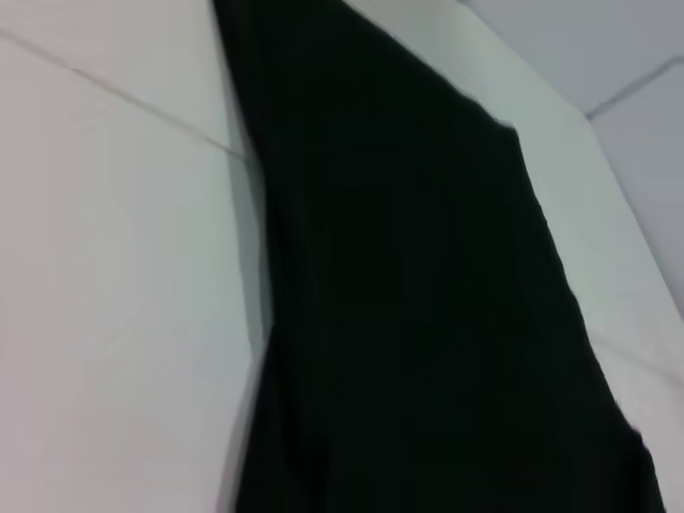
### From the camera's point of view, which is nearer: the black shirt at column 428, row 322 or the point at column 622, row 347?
The black shirt at column 428, row 322

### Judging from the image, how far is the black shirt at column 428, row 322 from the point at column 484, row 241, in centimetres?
15.4 cm

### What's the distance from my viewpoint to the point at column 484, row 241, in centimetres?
56.5 cm

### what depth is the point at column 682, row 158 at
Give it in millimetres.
1008 mm

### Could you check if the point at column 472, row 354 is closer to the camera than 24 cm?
No

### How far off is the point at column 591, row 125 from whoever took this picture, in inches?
44.6 in

